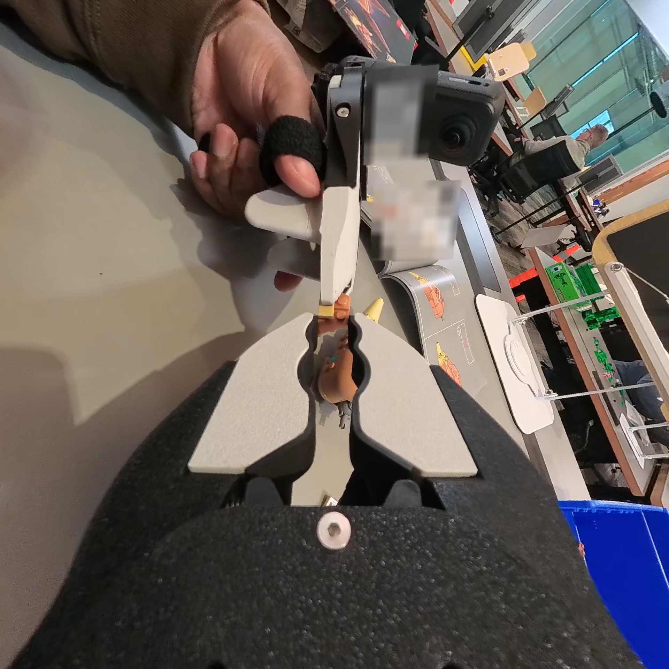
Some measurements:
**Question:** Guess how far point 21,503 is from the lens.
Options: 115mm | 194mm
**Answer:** 115mm

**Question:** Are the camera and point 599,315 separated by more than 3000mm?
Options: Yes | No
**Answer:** No

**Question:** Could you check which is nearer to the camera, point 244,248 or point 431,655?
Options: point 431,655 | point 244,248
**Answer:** point 431,655

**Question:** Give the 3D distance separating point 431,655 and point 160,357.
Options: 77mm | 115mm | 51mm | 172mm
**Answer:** 172mm

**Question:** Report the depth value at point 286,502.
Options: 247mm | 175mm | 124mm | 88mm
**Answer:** 175mm

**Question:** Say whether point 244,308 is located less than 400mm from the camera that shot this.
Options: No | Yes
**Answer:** Yes

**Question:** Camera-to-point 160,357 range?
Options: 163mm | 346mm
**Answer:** 163mm

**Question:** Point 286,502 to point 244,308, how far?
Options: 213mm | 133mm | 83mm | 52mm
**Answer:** 133mm

